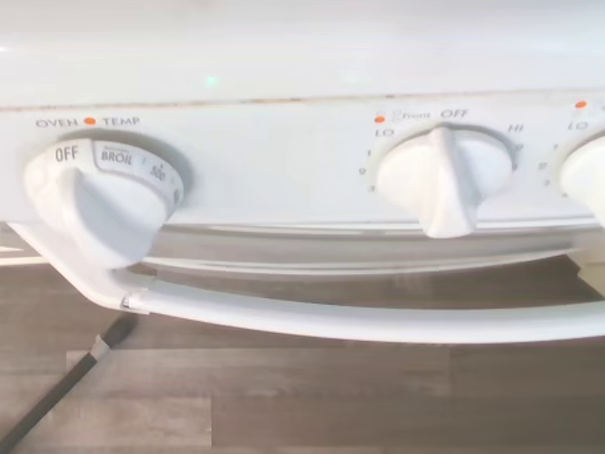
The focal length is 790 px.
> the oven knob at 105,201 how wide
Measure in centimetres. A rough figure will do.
5 cm
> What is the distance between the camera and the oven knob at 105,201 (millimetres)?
296 mm
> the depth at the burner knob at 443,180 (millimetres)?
287 mm
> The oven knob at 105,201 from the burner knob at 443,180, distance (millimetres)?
124 mm
